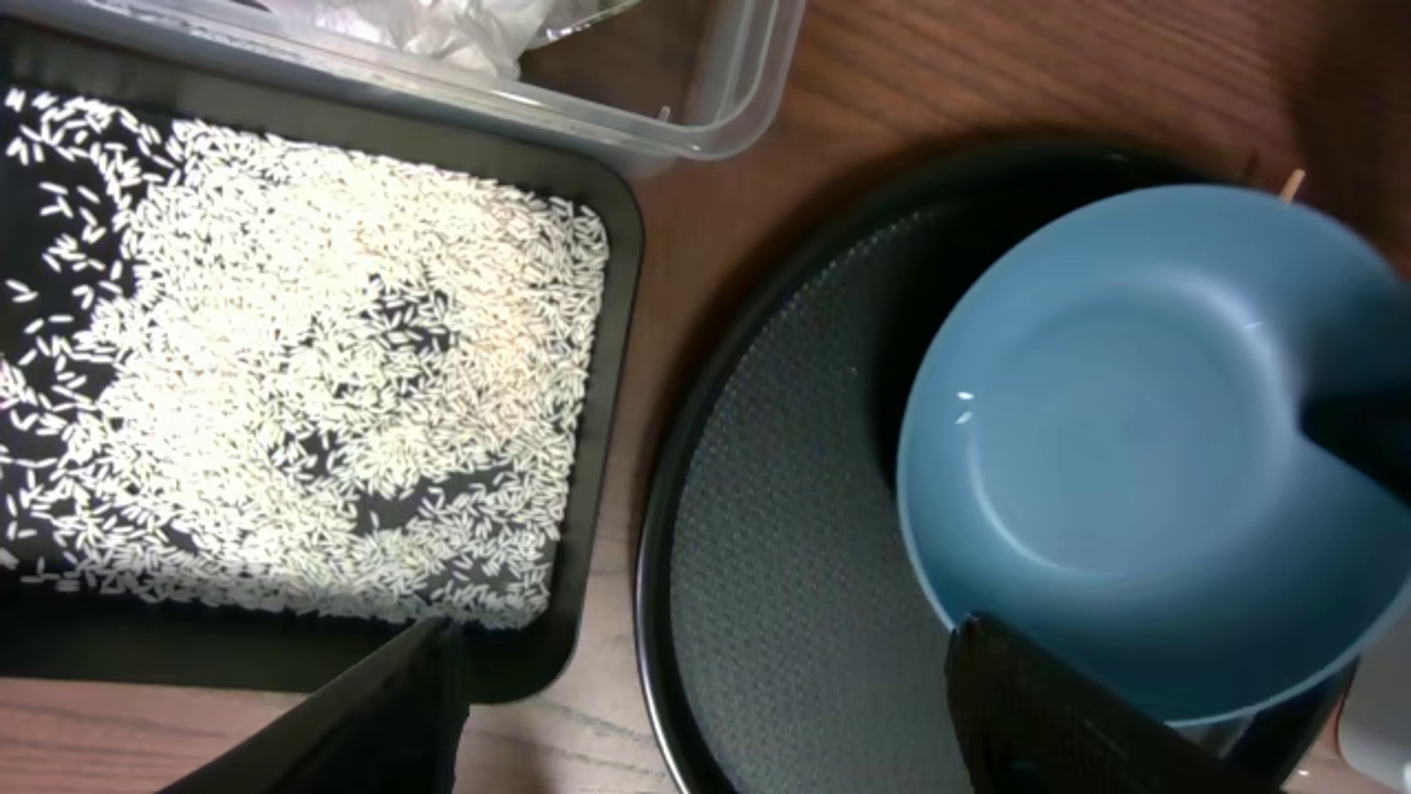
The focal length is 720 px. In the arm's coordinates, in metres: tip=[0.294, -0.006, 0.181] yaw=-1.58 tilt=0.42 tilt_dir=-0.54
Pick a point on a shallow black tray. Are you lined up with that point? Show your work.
Shallow black tray: at (790, 631)
Going straight down, the gripper lands at: (603, 438)
Gap right in the picture ≈ 0.079 m
Gap up in the picture ≈ -0.085 m
Picture right, in the arm's axes = (cos(yaw), sin(yaw)) = (cos(-1.58), sin(-1.58)) = (-0.009, -1.000)
Picture up, in the arm's axes = (-sin(yaw), cos(yaw)) = (1.000, -0.009)
Move = gap right × picture right + gap up × picture up = 0.079 × (-0.009, -1.000) + (-0.085) × (1.000, -0.009) = (-0.086, -0.078) m
New position = tip + move = (0.294, -0.006) + (-0.086, -0.078) = (0.208, -0.084) m
Distance to move = √((-0.086)² + (-0.078)²) = 0.116 m
Lined up (within 0.02 m)? 0.116 ≥ 0.02, so no
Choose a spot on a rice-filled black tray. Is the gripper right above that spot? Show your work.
Rice-filled black tray: at (80, 636)
Going straight down, the gripper lands at: (603, 438)
Gap right in the picture ≈ -0.174 m
Gap up in the picture ≈ -0.064 m
Picture right, in the arm's axes = (cos(yaw), sin(yaw)) = (cos(-1.58), sin(-1.58)) = (-0.009, -1.000)
Picture up, in the arm's axes = (-sin(yaw), cos(yaw)) = (1.000, -0.009)
Move = gap right × picture right + gap up × picture up = -0.174 × (-0.009, -1.000) + (-0.064) × (1.000, -0.009) = (-0.062, 0.175) m
New position = tip + move = (0.294, -0.006) + (-0.062, 0.175) = (0.232, 0.169) m
Distance to move = √((-0.062)² + 0.175²) = 0.186 m
Lined up (within 0.02 m)? 0.186 ≥ 0.02, so no
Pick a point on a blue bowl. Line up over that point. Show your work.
Blue bowl: at (1134, 514)
Going straight down, the gripper lands at: (603, 438)
Gap right in the picture ≈ 0.230 m
Gap up in the picture ≈ -0.037 m
Picture right, in the arm's axes = (cos(yaw), sin(yaw)) = (cos(-1.58), sin(-1.58)) = (-0.009, -1.000)
Picture up, in the arm's axes = (-sin(yaw), cos(yaw)) = (1.000, -0.009)
Move = gap right × picture right + gap up × picture up = 0.230 × (-0.009, -1.000) + (-0.037) × (1.000, -0.009) = (-0.039, -0.230) m
New position = tip + move = (0.294, -0.006) + (-0.039, -0.230) = (0.255, -0.236) m
Distance to move = √((-0.039)² + (-0.230)²) = 0.233 m
Lined up before the move (within 0.02 m)? 0.233 ≥ 0.02, so no
